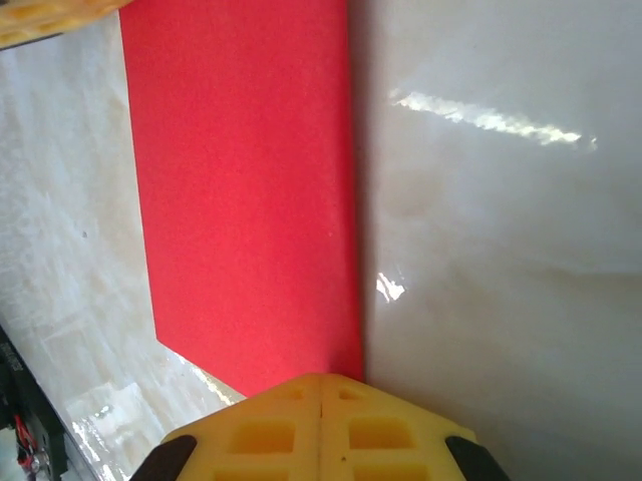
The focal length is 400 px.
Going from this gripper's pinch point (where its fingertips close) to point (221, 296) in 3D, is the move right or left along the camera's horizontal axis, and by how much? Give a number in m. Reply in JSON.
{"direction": "left", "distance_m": 0.030}

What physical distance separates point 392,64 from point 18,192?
0.256m

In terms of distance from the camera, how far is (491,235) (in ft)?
0.211

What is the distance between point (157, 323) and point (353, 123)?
11.2 centimetres

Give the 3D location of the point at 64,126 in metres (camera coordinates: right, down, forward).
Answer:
(-0.111, -0.051, 0.169)

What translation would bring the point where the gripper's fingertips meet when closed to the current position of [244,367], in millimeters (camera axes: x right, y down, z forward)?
(-23, 0, 21)

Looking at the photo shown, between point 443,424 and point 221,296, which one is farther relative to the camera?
point 221,296

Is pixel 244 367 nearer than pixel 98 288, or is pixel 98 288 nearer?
pixel 244 367

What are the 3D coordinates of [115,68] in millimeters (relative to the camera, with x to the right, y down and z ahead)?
(-69, -59, 131)

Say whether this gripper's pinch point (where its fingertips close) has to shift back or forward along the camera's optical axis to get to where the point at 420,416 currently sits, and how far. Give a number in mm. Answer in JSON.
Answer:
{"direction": "back", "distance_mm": 24}

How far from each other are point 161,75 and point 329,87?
0.206ft

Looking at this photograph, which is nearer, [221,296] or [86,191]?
[221,296]

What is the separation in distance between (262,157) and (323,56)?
2.6 cm

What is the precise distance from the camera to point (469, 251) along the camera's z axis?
0.067 meters

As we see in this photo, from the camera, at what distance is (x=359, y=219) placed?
8.0 cm

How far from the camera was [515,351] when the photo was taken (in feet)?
0.215

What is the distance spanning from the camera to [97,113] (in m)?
0.146

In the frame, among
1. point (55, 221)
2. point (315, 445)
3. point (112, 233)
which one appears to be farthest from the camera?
point (55, 221)

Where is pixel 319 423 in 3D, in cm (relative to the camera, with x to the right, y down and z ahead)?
(0.0, 3.1, 6.7)

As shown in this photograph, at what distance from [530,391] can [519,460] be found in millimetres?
14

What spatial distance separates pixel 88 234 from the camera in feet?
0.579

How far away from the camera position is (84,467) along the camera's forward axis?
26.9 cm

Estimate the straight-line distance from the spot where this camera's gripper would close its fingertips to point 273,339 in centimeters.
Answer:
1.9

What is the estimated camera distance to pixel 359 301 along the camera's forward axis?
0.275 ft

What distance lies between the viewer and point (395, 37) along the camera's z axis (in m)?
0.068

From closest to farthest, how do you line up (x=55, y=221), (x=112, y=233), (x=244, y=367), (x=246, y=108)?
1. (x=246, y=108)
2. (x=244, y=367)
3. (x=112, y=233)
4. (x=55, y=221)
